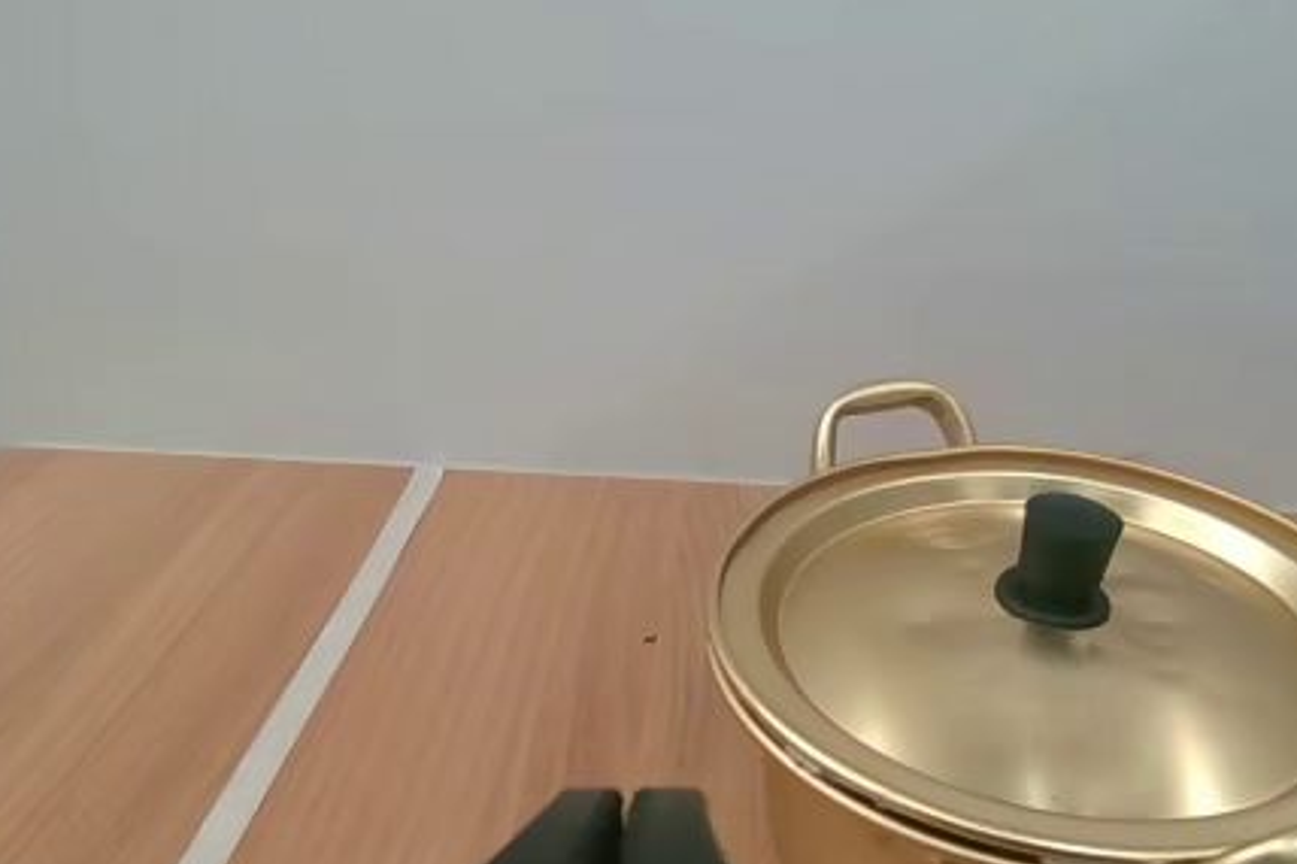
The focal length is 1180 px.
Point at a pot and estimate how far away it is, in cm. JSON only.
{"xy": [1083, 716], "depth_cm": 25.0}
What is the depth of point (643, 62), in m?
0.413
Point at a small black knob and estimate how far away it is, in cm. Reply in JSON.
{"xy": [1071, 535], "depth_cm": 26.7}
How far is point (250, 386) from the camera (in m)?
0.484
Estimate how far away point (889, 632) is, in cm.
27.8
